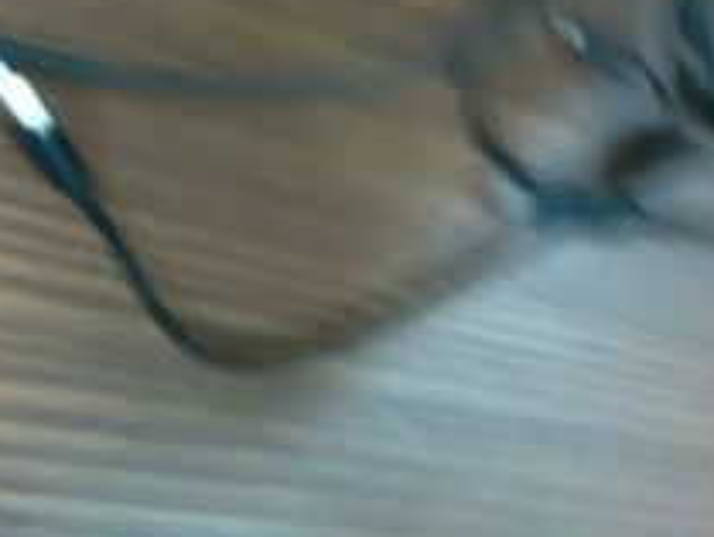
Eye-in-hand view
Query: how far away is the spot at pixel column 377, row 97 from the camera in this shot
[centimetres] Return JSON.
Result: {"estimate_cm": 26.3}
Query: Find the depth of the spot at pixel column 360, row 312. [centimetres] Return JSON.
Result: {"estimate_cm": 27.6}
Query: Please tell me whether the spot at pixel column 165, row 511 or the spot at pixel column 503, row 477 is farther from the camera. Return JSON.
Result: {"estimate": "spot at pixel column 503, row 477"}
